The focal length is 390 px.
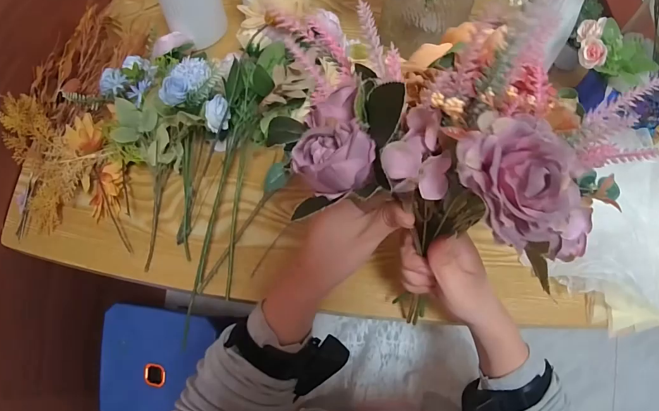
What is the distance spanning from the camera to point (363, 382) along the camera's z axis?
0.473m

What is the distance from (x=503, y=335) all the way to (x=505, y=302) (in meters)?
0.115

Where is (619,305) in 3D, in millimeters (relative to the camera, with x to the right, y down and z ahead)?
(383, 136, 400)

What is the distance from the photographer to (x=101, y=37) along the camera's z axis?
556 millimetres

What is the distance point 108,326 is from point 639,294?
0.946 metres

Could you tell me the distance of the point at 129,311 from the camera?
0.721m

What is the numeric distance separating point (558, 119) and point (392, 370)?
0.440 meters

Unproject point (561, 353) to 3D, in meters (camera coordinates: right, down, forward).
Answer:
(0.792, 0.522, 1.100)

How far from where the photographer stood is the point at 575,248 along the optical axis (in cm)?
20.4

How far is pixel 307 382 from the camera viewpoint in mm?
350

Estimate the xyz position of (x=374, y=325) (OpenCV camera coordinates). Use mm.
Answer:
(68, 187, 584)

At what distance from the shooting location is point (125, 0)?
2.154 feet

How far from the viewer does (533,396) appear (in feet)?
1.032

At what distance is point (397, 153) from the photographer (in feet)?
0.654

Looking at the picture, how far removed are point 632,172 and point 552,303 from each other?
9.15 inches

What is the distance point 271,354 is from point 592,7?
0.749 m

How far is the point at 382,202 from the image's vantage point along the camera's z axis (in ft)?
0.931
